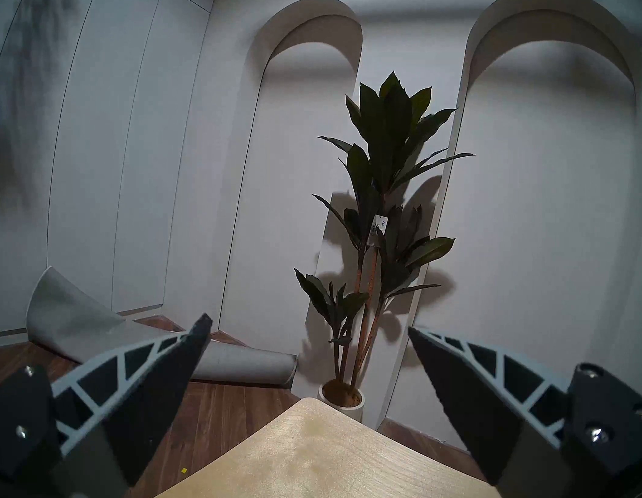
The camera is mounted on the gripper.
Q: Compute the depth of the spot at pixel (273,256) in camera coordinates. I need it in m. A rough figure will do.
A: 1.87 metres
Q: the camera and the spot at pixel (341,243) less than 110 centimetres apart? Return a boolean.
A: false
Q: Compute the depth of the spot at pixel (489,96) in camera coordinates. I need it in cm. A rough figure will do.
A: 127 centimetres
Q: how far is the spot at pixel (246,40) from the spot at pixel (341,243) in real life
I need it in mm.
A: 1420 millimetres
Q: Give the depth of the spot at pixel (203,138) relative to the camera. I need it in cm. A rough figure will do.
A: 188 centimetres
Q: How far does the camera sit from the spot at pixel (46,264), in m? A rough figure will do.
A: 1.38 metres
